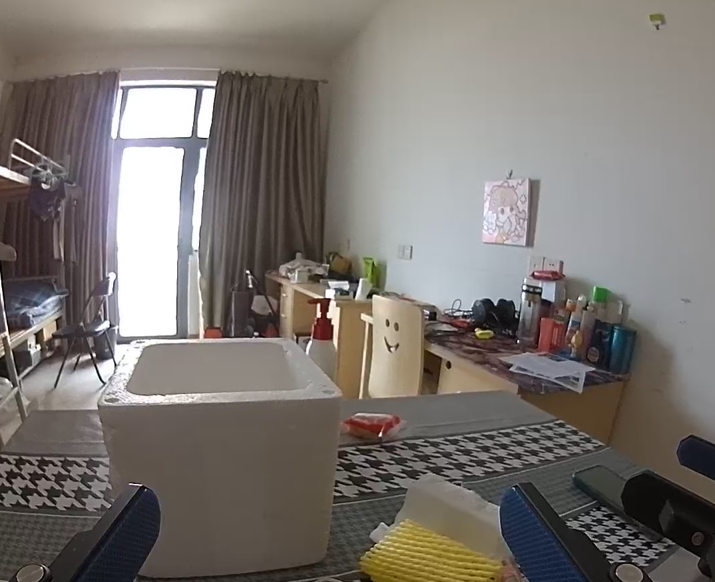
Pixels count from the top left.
From the lens, the spot at [173, 135] is about 3.580 m away.
From the lens, the white foam box at [220, 455] is about 0.246 m away.
From the lens, the spot at [23, 109] is about 2.765 m away.
From the lens, the spot at [612, 257] is about 1.227 m away.
From the lens, the spot at [624, 441] is about 1.087 m away.
From the lens, the spot at [268, 349] is about 0.401 m away.
